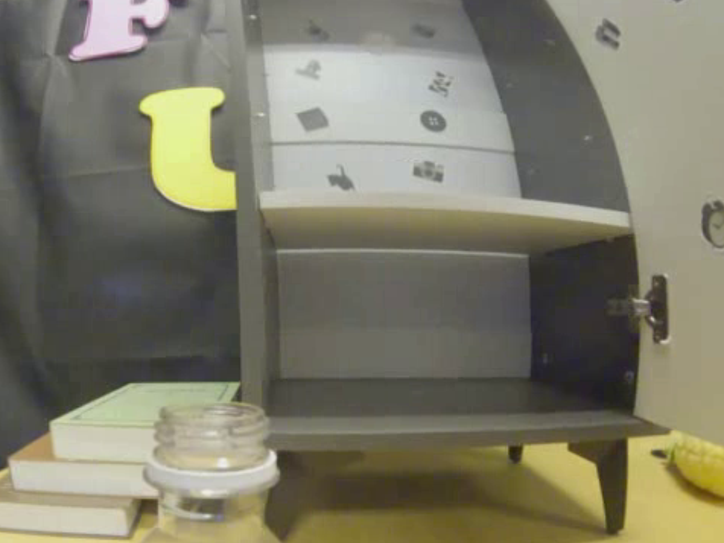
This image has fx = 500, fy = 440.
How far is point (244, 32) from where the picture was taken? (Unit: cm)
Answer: 39.7 cm
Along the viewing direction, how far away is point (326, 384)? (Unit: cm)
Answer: 60.4 cm
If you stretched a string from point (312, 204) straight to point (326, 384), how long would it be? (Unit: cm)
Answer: 30.8 cm
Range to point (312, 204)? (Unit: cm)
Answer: 39.4 cm
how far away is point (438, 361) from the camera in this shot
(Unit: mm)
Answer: 672 mm
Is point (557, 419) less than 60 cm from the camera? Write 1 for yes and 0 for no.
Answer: 1
